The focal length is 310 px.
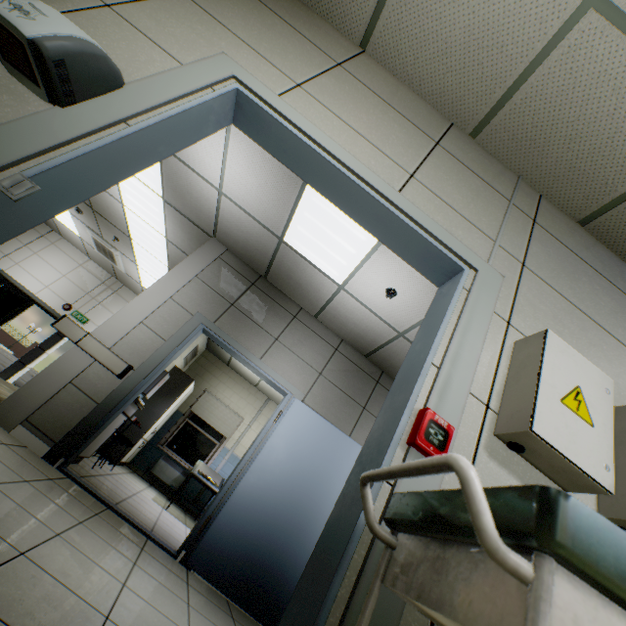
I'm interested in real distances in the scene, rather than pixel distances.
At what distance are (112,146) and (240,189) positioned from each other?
110 inches

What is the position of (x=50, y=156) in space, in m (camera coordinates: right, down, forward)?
(-0.89, -0.53, 1.06)

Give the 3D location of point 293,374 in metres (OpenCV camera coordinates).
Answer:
(-0.27, 0.86, 4.42)

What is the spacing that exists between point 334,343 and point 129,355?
2.76 metres

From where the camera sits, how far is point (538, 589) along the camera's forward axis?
392 mm

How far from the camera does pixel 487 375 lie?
1.34 meters

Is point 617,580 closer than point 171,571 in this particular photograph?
Yes

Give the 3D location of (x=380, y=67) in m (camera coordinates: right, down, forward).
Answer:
(0.48, -1.74, 2.22)

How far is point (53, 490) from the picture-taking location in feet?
8.23

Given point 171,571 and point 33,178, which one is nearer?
point 33,178

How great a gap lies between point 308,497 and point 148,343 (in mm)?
2698

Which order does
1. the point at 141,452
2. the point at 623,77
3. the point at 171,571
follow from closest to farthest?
the point at 623,77 → the point at 171,571 → the point at 141,452

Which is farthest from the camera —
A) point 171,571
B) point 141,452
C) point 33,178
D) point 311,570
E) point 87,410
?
point 141,452

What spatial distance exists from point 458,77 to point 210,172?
291 centimetres

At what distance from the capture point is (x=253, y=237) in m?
4.34

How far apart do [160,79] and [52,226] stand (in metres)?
10.1

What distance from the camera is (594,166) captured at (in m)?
2.00

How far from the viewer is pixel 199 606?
7.95 feet

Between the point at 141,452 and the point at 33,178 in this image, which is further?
the point at 141,452

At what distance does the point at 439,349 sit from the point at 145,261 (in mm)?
7248

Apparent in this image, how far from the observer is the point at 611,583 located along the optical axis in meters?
0.39

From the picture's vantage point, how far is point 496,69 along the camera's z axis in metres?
1.94

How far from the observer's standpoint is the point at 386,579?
0.71m
